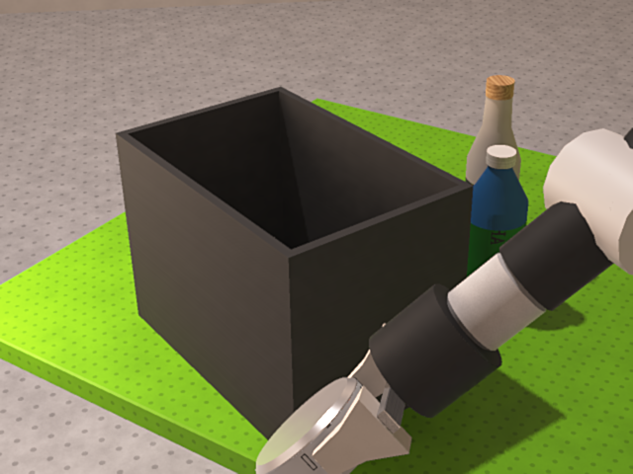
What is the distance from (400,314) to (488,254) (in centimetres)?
47.2

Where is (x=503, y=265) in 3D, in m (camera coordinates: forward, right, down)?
(0.563, 0.106, 0.016)

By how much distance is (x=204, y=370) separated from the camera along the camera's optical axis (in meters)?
0.99

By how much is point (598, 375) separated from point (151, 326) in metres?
0.47

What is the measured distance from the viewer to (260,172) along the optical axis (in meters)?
1.11

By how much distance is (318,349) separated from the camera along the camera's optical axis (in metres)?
0.84

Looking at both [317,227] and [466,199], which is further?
[317,227]

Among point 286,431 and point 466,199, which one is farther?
point 466,199

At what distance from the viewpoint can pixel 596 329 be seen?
106.4cm

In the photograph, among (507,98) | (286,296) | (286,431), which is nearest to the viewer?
(286,431)

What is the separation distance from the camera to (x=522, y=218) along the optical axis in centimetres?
103.2

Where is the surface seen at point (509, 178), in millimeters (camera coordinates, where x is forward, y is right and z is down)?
(1018, 198, -60)

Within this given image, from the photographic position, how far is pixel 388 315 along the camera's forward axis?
34.73 inches

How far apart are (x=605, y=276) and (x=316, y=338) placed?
1.520 ft

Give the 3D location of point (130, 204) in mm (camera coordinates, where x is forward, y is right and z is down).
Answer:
(1017, -191, -33)

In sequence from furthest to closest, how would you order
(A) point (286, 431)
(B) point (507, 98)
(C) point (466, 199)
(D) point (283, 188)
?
(D) point (283, 188), (B) point (507, 98), (C) point (466, 199), (A) point (286, 431)

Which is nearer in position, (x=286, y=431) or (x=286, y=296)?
(x=286, y=431)

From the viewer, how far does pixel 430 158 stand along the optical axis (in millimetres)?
1431

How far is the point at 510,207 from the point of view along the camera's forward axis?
1.02 metres

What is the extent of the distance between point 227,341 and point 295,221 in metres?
0.25

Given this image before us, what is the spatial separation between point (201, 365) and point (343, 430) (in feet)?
1.51

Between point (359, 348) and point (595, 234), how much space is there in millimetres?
372

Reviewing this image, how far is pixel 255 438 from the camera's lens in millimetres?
923
